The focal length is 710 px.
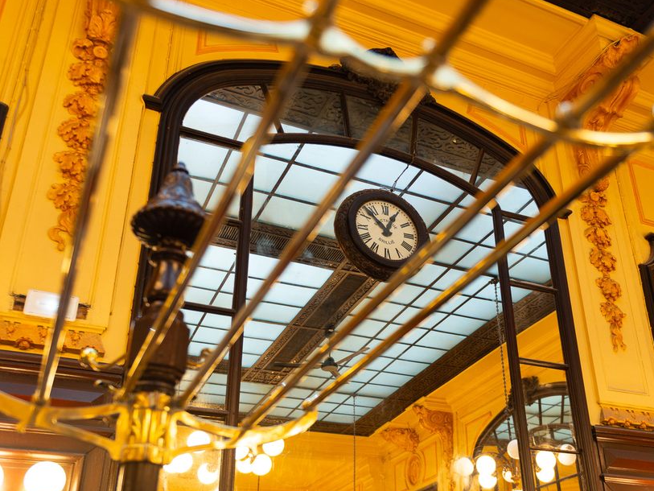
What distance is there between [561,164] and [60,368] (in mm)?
4335

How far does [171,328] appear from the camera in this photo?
117 centimetres

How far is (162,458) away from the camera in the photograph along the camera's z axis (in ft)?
3.57

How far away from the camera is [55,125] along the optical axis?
424 centimetres

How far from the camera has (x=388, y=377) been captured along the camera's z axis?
34.9 ft

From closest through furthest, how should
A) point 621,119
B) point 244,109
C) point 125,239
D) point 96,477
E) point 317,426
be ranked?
point 96,477, point 125,239, point 244,109, point 621,119, point 317,426

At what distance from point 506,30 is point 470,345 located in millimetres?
5031

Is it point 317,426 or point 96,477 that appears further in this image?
point 317,426

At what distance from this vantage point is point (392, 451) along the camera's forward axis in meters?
12.5

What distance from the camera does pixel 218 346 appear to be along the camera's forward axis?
107 centimetres

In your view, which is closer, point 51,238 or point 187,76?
point 51,238

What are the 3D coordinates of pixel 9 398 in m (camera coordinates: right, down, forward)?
(-0.50, 0.24, 1.13)

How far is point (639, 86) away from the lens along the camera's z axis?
614 cm

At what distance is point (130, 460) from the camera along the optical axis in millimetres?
1060

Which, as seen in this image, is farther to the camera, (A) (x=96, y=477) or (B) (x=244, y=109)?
(B) (x=244, y=109)

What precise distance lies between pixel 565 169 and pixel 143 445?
5.54 metres

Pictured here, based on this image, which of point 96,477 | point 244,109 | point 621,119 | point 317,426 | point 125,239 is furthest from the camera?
point 317,426

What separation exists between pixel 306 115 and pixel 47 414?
15.3 ft

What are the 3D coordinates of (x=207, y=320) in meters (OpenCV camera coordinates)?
(-0.93, 0.59, 5.59)

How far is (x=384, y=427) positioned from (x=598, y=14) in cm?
807

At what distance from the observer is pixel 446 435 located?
434 inches

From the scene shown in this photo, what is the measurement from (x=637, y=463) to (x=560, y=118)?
4.86 metres

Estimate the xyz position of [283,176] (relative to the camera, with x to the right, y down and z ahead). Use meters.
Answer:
(-0.40, -0.64, 6.59)
